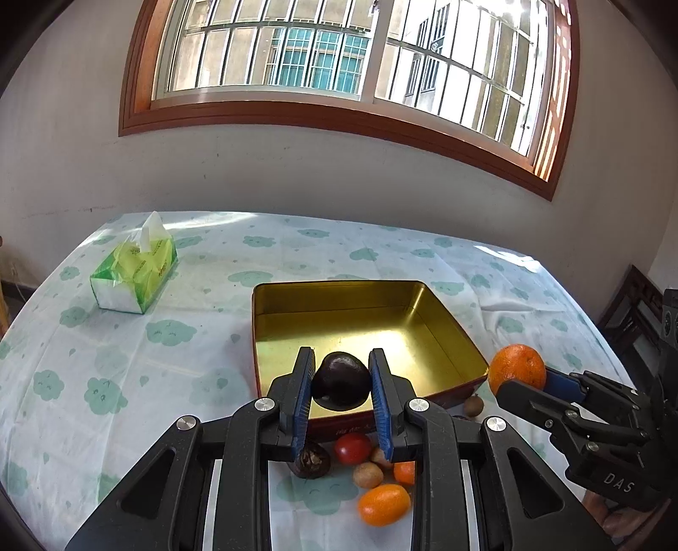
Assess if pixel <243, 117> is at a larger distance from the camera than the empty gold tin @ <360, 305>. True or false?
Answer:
true
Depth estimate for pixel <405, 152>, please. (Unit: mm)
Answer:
Pixel <405, 152> sits about 641 millimeters away.
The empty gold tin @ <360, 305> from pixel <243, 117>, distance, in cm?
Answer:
~56.9 centimeters
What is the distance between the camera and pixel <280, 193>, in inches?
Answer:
Its depth is about 26.7 inches.
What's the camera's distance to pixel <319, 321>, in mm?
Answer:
333 millimeters, roughly.
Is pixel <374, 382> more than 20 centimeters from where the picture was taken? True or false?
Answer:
false
